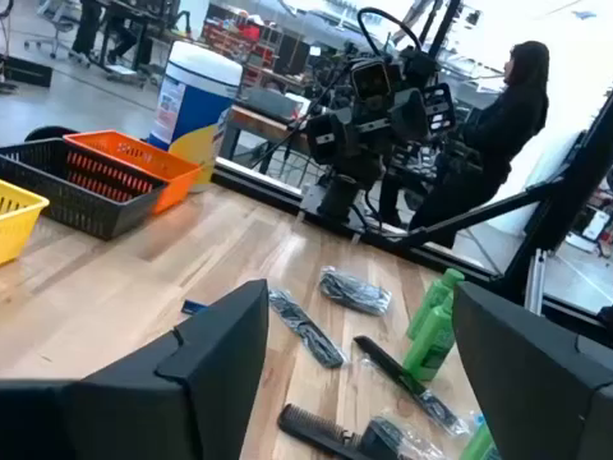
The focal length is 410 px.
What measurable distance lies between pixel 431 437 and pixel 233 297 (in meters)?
0.33

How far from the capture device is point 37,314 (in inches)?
12.99

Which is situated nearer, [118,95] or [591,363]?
[591,363]

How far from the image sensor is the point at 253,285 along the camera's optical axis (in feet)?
0.33

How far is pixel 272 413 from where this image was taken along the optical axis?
0.32 m

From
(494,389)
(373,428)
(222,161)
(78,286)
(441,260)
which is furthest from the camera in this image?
(222,161)

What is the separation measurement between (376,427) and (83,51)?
486.4 centimetres

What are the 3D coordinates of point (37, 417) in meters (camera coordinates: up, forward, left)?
(-0.016, 0.036, 0.023)

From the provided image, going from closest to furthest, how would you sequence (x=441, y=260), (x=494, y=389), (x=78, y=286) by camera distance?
(x=494, y=389) < (x=78, y=286) < (x=441, y=260)

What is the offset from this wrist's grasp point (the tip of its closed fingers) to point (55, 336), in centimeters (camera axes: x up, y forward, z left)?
(-6.0, 20.7, 20.3)

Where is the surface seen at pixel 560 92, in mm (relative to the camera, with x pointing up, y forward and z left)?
(1254, 3669, -2315)

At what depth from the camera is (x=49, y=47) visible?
4071mm

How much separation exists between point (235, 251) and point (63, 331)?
0.826 feet

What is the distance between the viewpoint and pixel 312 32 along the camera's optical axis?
313.5 cm

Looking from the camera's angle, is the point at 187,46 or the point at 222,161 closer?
the point at 187,46

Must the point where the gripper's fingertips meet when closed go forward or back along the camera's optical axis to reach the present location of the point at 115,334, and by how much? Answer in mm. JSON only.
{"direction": "forward", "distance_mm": 231}

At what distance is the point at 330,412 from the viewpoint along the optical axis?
344 mm

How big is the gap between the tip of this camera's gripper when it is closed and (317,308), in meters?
0.39

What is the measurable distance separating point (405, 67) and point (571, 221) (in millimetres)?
424

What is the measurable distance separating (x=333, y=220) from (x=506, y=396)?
2.239ft

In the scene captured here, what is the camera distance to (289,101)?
184.3 centimetres

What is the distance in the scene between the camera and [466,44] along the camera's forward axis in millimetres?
3638

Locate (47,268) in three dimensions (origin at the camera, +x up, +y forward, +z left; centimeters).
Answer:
(-3.6, 38.4, 23.5)

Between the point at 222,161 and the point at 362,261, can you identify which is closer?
the point at 362,261

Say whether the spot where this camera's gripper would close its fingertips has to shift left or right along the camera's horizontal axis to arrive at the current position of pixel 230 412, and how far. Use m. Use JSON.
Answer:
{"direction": "left", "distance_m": 0.029}

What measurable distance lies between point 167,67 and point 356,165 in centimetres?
33.4

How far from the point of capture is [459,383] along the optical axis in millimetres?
446
